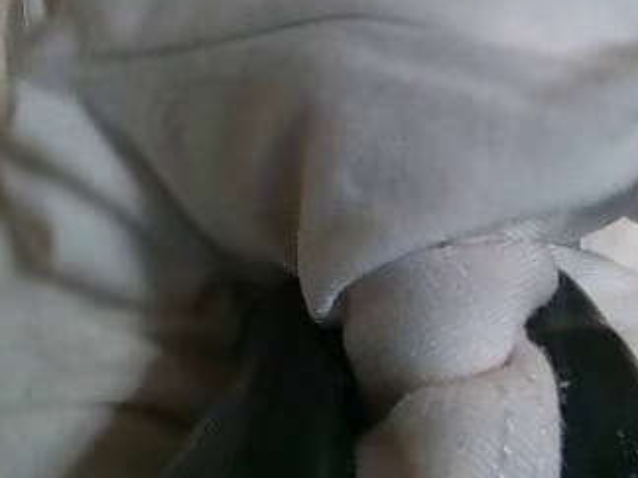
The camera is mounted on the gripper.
depth reading for the white garment located at (467, 154):
6.8 cm.
camera range to pixel (323, 412):
6.5 cm.
pixel (574, 400) range from camera:
6.5 cm.
pixel (505, 431) camera distance:
6.1 cm.
the white garment located at (467, 154) distance from pixel (457, 197):
0.4 cm.
distance from camera to pixel (262, 239):
8.2 cm.
viewer distance to pixel (457, 197):
6.8 cm.
pixel (621, 351) depth from viewpoint:
6.8 cm.
